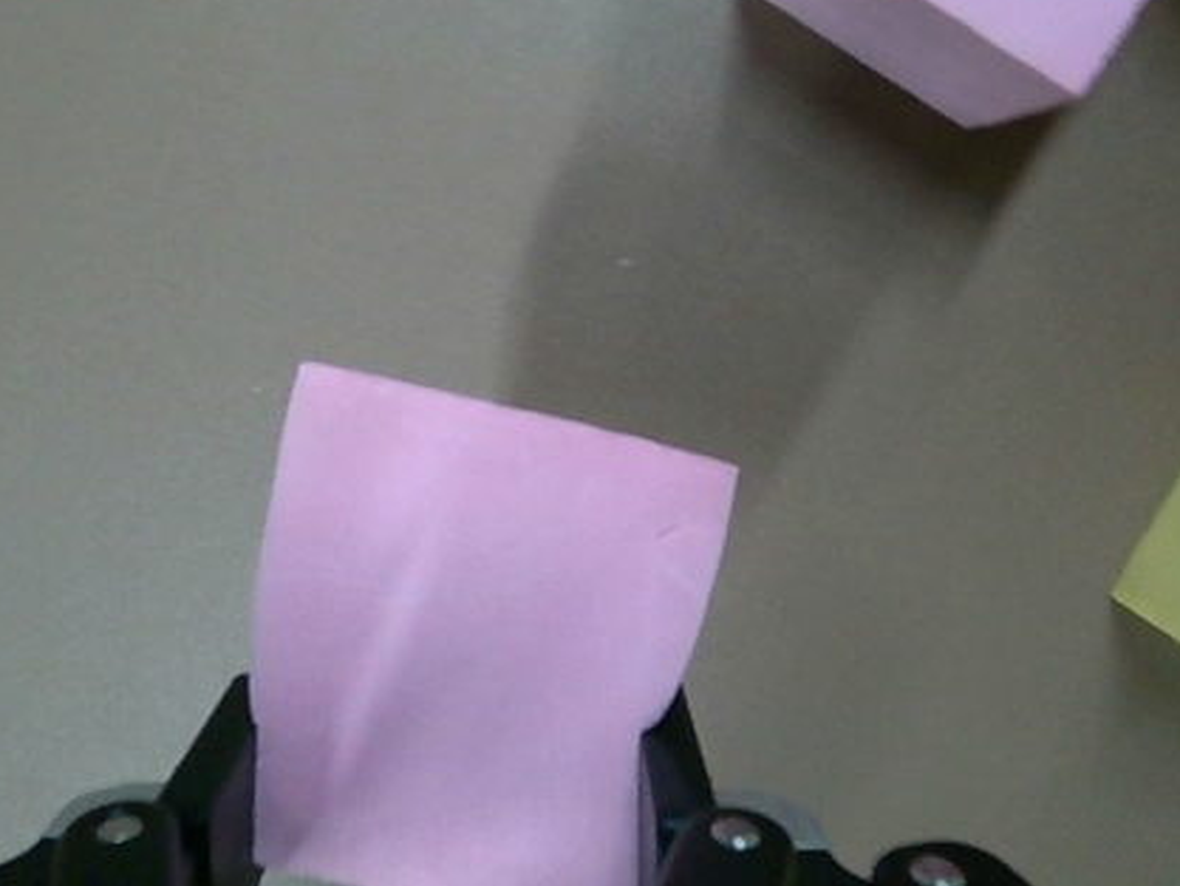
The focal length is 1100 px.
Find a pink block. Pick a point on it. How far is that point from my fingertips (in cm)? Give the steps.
Where the fingertips would meet: at (455, 769), depth: about 16.4 cm
Pink block: at (488, 576), depth: about 14.0 cm
Forward = object depth - fingertip depth = 14.0 - 16.4 = -2.4 cm
Right of the fingertips: about 0.6 cm
Down from the fingertips: about -3.4 cm
Straight-line distance = sqrt(forward^2 + right^2 + down^2) = sqrt((-2.4)^2 + 0.6^2 + (-3.4)^2) = 4.2 cm
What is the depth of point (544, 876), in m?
0.138
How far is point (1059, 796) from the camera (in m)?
0.259
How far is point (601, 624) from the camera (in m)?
0.140
